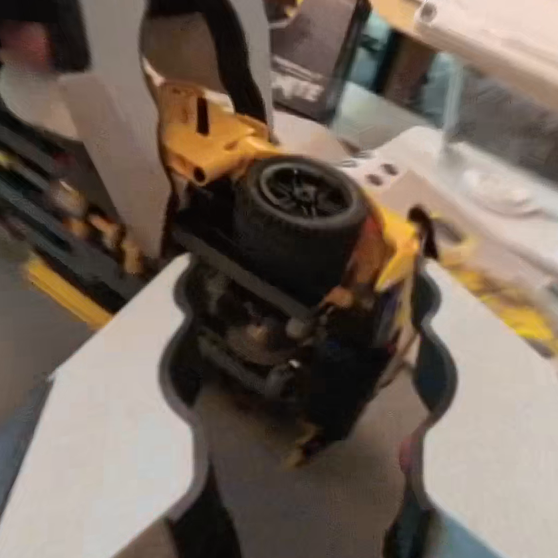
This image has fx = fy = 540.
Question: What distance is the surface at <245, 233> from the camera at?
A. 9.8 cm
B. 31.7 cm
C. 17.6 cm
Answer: C

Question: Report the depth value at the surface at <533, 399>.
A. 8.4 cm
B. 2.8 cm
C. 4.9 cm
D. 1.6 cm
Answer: A

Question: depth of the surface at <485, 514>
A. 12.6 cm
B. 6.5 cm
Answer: B

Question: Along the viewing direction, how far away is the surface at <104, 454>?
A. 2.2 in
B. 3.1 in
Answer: B

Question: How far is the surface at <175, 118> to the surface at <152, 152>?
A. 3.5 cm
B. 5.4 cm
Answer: A

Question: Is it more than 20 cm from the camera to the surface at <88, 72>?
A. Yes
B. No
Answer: B

